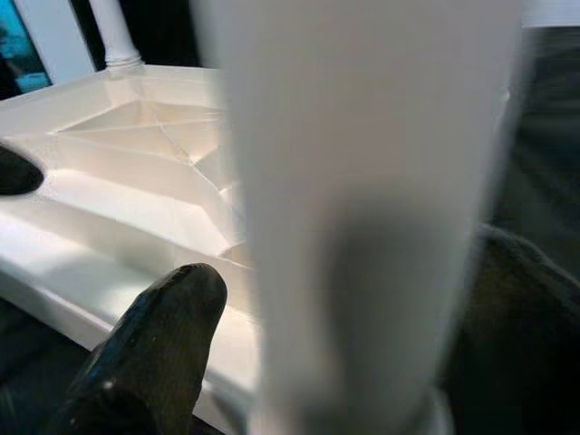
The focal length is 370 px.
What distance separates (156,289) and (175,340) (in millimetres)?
13

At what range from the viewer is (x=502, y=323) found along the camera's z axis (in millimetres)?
74

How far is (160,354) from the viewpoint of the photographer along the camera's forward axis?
6.7 cm

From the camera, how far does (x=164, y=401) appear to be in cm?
6.5

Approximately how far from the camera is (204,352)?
0.274 ft

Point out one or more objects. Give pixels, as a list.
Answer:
- leg (362, 208)

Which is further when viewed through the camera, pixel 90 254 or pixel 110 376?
pixel 90 254

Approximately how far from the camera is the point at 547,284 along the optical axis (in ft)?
0.213

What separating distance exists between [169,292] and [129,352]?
1.6 cm

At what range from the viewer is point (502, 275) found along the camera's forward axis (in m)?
0.075

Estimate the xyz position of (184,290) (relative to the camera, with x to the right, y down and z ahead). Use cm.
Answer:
(-2.3, 1.7, 8.0)

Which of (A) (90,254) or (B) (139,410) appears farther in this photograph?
(A) (90,254)

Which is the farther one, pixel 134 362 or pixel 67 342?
pixel 67 342

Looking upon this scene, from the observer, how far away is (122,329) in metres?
0.067

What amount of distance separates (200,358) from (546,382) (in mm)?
67

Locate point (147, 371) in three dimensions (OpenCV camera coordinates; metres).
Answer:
(-0.025, 0.027, 0.063)

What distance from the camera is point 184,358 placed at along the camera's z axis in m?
0.074
